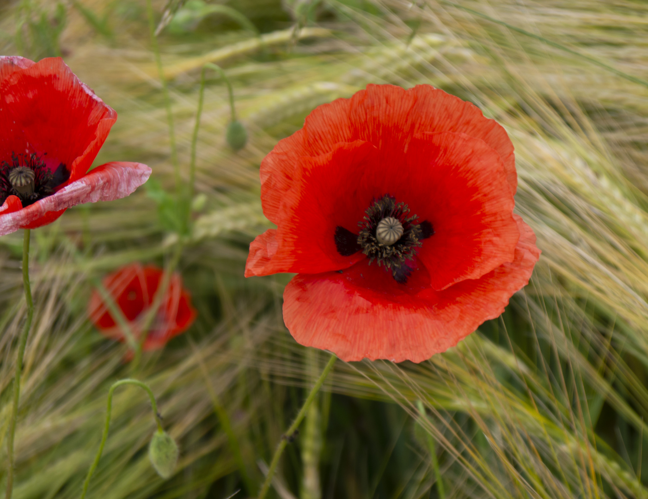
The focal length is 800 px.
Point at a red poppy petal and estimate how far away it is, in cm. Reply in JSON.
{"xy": [400, 309], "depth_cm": 19.6}
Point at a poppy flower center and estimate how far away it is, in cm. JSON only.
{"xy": [386, 236], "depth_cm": 21.3}
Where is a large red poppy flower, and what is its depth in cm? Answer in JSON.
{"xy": [393, 225], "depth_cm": 21.5}
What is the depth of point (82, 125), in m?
0.216
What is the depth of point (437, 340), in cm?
18.8
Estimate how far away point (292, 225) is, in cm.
19.8
